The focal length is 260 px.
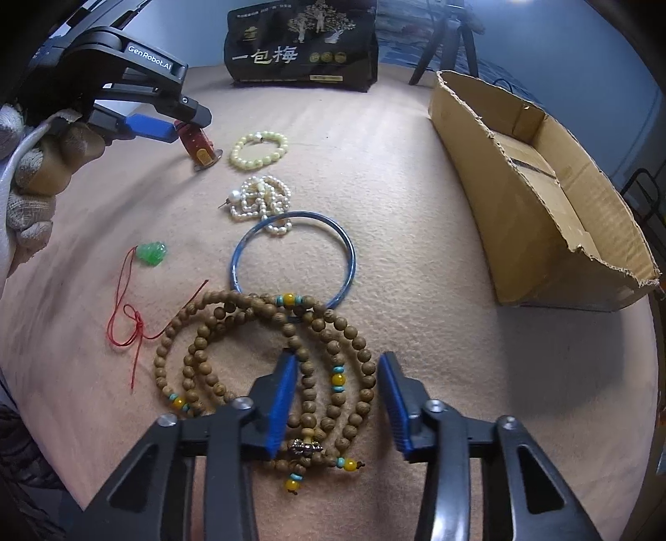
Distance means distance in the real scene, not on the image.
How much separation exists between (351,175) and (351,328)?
0.118 m

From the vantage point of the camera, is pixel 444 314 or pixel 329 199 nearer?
pixel 444 314

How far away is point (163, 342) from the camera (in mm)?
120

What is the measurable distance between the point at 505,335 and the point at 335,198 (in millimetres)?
139

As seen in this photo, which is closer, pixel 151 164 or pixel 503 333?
pixel 503 333

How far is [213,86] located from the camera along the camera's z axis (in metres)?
0.314

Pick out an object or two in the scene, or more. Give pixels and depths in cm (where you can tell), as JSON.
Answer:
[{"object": "coiled wooden bead mala", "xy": [266, 354], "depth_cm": 12.1}, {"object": "open cardboard box", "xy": [537, 187]}]

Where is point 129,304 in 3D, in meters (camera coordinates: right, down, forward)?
(-0.139, 0.010, 0.132)

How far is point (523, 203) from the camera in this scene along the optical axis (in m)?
0.092

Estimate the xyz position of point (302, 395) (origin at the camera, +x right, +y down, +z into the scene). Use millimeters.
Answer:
(-15, 50, 112)

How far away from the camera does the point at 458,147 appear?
6.45 inches

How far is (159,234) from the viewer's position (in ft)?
0.512

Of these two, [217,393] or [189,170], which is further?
[189,170]

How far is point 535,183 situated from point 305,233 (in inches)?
9.34

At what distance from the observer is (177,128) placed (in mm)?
148

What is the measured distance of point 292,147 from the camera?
0.197 meters

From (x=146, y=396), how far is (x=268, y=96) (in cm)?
35.9

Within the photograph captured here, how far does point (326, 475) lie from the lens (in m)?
0.096
